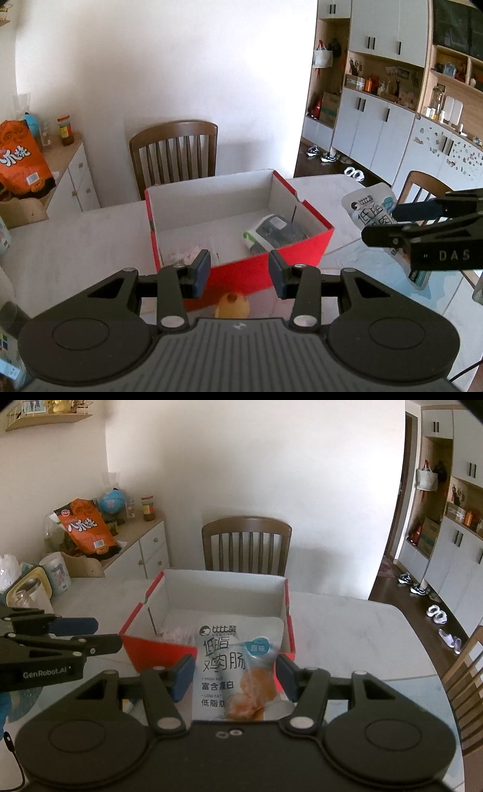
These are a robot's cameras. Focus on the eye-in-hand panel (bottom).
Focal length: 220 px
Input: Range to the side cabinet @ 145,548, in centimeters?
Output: About 96.4 cm from the camera.
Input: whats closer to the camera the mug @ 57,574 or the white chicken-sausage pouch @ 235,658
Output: The white chicken-sausage pouch is closest.
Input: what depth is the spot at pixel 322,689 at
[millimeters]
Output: 75 mm from the camera.
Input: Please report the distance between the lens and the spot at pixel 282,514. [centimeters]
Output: Maybe 107.7 cm.
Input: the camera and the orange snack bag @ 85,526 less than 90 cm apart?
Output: Yes
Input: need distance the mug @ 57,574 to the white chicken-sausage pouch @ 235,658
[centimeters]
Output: Best guess: 73.7 cm.
